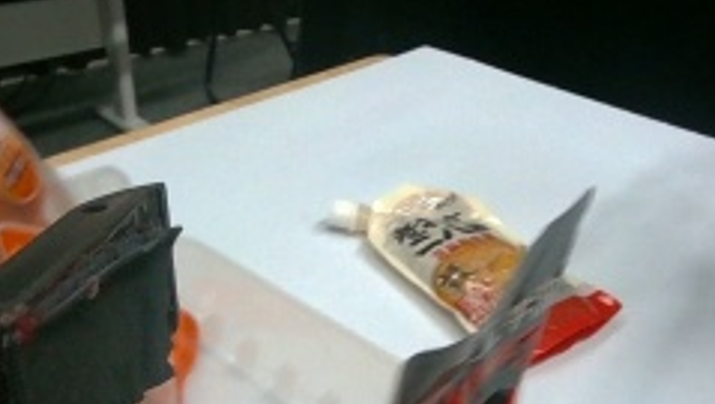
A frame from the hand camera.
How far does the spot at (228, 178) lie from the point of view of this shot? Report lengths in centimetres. Roughly 47.6 cm.
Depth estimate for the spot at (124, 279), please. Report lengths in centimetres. I'd estimate 8.0 cm.
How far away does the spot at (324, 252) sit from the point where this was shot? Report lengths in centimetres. Roughly 40.2 cm from the viewpoint.
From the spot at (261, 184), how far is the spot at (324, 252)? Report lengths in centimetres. Around 9.4 cm.
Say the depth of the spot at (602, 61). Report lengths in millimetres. Around 1247 mm.
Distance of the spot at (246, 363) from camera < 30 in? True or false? True.
